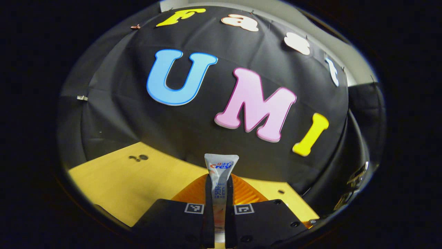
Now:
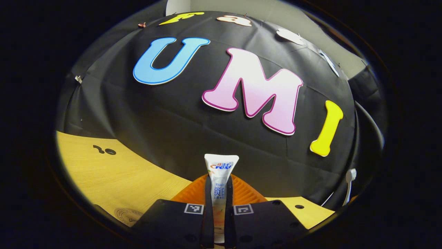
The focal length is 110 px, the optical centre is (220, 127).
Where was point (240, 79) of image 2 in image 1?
[243, 102]
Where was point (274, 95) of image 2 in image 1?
[268, 114]
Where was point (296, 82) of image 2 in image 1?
[290, 100]
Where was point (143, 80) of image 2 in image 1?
[161, 100]
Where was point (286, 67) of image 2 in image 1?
[285, 84]
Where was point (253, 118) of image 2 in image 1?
[250, 132]
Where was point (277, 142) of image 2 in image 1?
[266, 146]
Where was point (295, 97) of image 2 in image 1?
[285, 113]
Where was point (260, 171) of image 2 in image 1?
[253, 163]
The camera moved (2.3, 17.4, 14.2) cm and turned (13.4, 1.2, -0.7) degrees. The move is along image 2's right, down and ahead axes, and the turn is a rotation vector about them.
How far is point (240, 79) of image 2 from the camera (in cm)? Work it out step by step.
In image 1: (243, 102)
Lens distortion: too large to triangulate
Depth ≈ 33.8 cm
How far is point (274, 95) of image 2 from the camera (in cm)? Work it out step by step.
In image 1: (268, 114)
Lens distortion: too large to triangulate
Depth ≈ 34.1 cm
